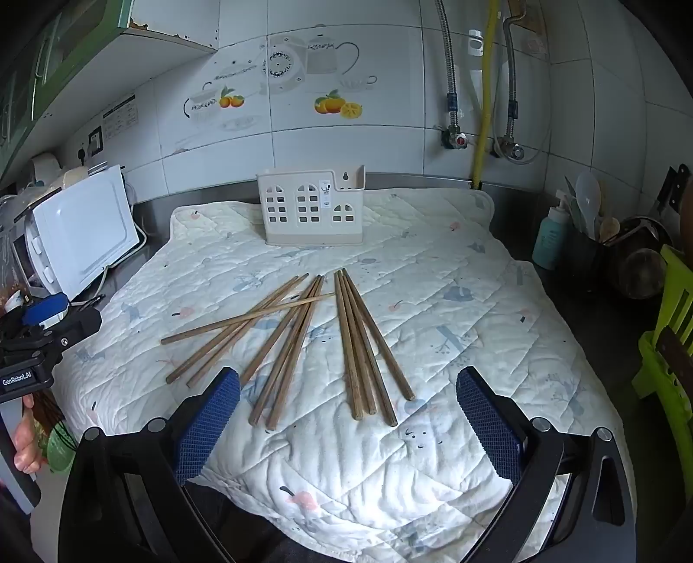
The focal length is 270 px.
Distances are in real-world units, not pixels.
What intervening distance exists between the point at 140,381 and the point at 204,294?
0.17 metres

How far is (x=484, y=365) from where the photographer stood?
24.4 cm

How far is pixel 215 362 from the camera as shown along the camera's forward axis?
0.26 m

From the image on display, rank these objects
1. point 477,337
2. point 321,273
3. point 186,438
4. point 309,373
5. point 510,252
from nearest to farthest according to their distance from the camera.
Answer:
point 186,438 < point 309,373 < point 477,337 < point 321,273 < point 510,252

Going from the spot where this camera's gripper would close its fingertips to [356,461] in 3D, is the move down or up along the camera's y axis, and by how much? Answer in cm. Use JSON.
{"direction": "down", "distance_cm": 9.2}

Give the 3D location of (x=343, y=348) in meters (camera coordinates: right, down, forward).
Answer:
(-0.002, 0.057, 0.278)

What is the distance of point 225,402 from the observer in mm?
92

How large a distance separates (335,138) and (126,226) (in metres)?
0.59

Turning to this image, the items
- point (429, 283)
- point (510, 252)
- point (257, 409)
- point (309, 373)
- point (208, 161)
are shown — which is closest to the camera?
point (257, 409)

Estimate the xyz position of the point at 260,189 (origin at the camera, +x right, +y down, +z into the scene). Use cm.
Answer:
(-15.7, -19.3, 44.5)

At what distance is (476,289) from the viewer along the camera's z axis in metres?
0.35

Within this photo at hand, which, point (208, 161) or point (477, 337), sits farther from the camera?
point (208, 161)

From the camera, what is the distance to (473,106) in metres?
0.42

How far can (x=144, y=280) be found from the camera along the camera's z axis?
1.362 feet

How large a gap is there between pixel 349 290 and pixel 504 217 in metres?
0.44

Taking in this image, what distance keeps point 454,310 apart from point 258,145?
1.726ft

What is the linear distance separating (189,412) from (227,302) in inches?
11.99

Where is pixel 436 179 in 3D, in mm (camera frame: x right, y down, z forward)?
(197, -249, 515)

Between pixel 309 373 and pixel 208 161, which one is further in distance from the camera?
pixel 208 161

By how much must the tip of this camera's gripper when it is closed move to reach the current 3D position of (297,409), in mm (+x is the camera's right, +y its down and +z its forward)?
(-44, 65, 90)

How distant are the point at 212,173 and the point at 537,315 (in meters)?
0.72

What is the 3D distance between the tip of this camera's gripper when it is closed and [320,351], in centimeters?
15.1

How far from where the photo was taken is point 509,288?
1.151 feet

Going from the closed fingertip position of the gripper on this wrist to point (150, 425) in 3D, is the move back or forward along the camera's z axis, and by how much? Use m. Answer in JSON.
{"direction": "back", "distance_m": 0.069}

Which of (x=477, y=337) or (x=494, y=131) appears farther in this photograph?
(x=494, y=131)

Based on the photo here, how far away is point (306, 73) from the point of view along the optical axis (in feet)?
1.35

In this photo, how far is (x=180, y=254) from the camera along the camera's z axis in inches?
19.51
